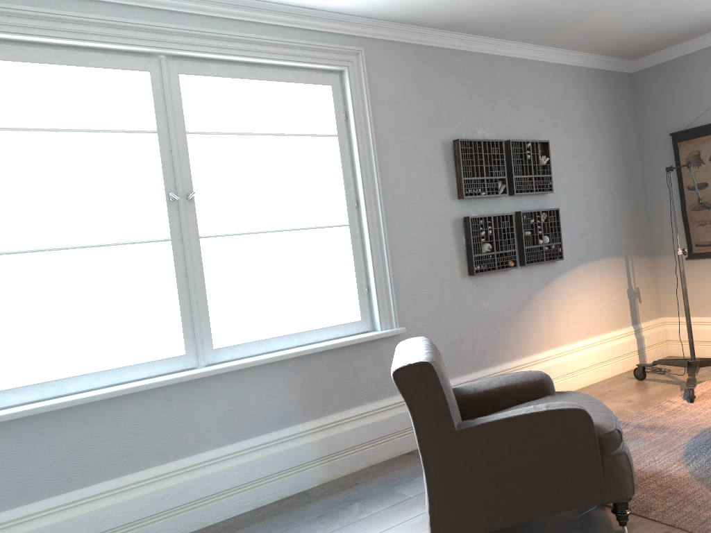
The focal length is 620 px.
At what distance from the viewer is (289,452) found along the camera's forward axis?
3380 mm

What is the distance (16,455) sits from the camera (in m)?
2.67

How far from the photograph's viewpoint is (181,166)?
3.23 m

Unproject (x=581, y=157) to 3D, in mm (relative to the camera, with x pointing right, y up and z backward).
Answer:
(1910, 885, -5203)

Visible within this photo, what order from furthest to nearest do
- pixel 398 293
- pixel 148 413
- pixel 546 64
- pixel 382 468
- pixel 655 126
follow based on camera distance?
1. pixel 655 126
2. pixel 546 64
3. pixel 398 293
4. pixel 382 468
5. pixel 148 413

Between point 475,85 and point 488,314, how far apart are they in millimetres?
1677

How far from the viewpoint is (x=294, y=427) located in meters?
3.45

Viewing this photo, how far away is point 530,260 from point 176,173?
107 inches

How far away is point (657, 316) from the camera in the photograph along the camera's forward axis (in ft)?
18.7

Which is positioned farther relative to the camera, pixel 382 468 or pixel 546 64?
pixel 546 64

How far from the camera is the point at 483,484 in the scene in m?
2.45

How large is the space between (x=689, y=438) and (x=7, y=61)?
156 inches

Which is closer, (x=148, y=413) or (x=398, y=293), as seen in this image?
(x=148, y=413)

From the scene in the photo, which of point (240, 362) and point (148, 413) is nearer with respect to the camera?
point (148, 413)

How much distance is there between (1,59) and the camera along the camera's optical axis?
279 cm

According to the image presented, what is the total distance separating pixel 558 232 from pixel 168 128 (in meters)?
3.09

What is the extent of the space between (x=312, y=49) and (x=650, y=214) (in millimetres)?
3732

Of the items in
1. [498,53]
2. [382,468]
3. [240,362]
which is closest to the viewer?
[240,362]

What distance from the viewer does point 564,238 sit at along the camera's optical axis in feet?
16.4

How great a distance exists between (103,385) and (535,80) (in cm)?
389

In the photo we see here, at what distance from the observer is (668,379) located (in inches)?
190

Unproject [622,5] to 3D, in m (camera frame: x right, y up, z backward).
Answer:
(1.83, 1.76, -4.21)

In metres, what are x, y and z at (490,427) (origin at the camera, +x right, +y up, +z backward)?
(0.54, -0.66, -2.45)
